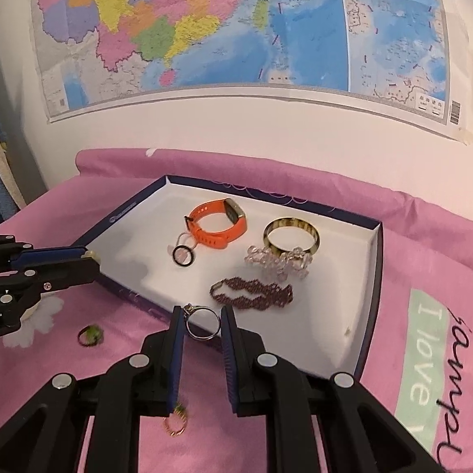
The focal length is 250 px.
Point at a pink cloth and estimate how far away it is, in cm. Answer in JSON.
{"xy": [189, 467], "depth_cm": 11.7}
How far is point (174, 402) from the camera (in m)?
0.07
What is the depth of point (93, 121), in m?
0.50
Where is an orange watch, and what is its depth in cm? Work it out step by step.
Position in the image: (218, 240)
Endpoints: (195, 239), (239, 205)
Span in the image = sqrt((239 - 195)**2 + (239 - 205)**2) = 56 px
Real span ~ 6.1 cm
Distance = focal length * real span / span in the image = 250 * 6.1 / 56 = 27.2 cm
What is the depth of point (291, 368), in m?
0.07
